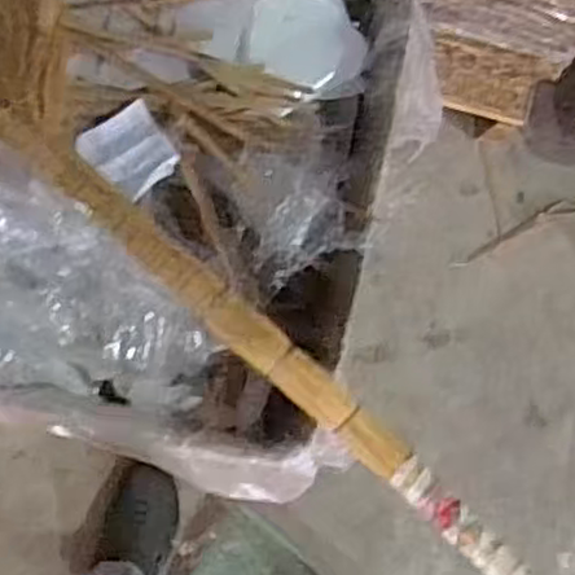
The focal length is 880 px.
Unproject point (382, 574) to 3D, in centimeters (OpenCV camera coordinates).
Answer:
(14.5, 43.6, 131.7)

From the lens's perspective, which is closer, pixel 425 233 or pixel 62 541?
pixel 62 541

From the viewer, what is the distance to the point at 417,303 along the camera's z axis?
1411mm

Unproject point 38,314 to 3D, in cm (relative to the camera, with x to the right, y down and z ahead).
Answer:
(-23.6, 2.6, 83.3)

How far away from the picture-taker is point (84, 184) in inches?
31.20

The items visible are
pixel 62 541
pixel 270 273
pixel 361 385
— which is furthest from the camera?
pixel 361 385

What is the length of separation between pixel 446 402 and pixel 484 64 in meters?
0.502

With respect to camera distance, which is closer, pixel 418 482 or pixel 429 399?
pixel 418 482

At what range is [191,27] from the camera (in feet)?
2.914

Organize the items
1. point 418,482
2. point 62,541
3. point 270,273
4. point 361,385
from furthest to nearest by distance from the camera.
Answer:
point 361,385 → point 62,541 → point 270,273 → point 418,482

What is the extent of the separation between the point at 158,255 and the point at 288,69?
0.840 ft

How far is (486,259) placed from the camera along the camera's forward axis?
138.5cm

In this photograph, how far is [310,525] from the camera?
1330 mm

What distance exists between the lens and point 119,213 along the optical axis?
799 millimetres

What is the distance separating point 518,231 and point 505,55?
0.314 metres

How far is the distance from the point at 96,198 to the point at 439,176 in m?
0.741

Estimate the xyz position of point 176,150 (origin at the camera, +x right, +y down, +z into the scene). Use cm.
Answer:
(-10.9, -13.3, 87.6)

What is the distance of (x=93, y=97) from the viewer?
2.825ft

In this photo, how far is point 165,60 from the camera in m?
0.887

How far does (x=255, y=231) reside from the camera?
879 mm

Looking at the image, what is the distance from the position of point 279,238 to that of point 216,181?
3.38 inches

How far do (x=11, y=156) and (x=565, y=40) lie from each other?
0.685m

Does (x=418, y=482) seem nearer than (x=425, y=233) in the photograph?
Yes
